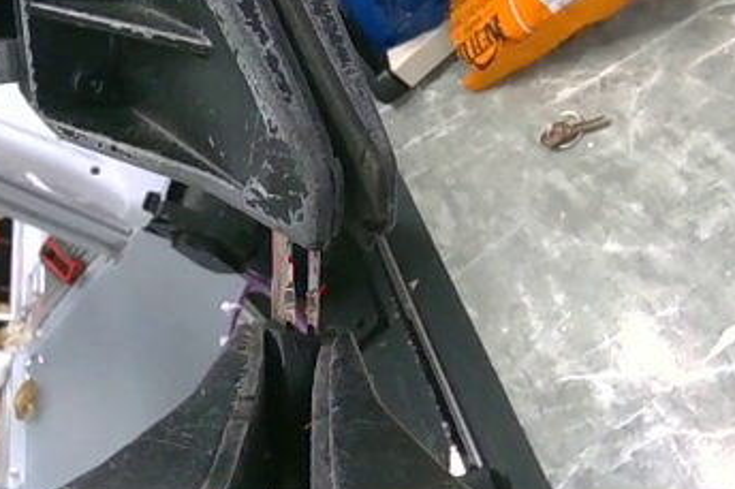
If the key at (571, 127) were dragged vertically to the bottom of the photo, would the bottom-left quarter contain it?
No
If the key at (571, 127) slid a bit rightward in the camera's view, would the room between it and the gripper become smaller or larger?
Larger
